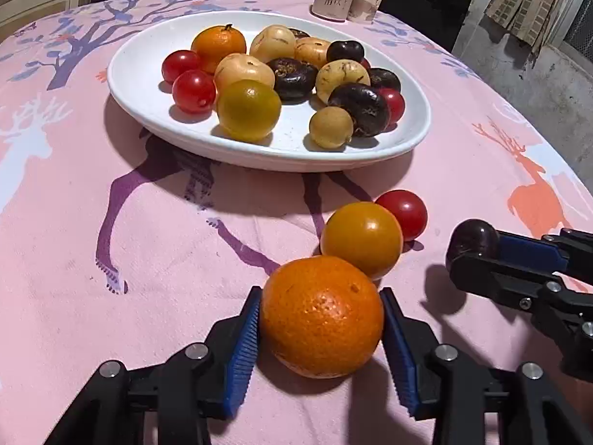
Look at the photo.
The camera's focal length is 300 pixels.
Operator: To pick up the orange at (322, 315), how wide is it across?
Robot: From the image, the width of the orange at (322, 315) is estimated at 0.043m.
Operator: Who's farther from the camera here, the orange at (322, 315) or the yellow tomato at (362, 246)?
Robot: Between the orange at (322, 315) and the yellow tomato at (362, 246), the more distant from the lens is the yellow tomato.
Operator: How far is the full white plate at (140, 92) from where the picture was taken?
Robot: From where the picture was taken, the full white plate at (140, 92) is about 0.168m away.
